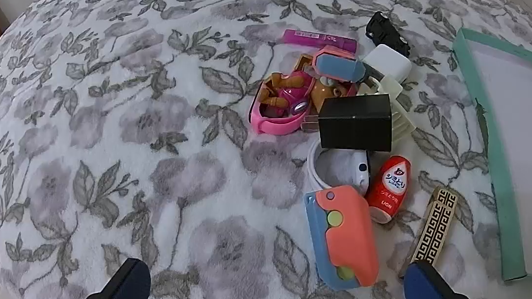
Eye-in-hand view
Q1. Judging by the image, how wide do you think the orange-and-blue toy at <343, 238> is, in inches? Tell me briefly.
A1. Just about 1.6in.

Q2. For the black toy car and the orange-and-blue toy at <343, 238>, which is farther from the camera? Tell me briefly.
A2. My answer is the black toy car.

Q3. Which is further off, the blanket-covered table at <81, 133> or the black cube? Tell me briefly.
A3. My answer is the blanket-covered table.

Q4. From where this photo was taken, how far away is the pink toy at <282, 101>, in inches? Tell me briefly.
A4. Its depth is about 9.6in.

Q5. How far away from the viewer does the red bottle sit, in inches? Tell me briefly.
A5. Its depth is about 8.3in.

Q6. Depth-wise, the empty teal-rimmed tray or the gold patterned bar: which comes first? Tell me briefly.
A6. Going with the gold patterned bar.

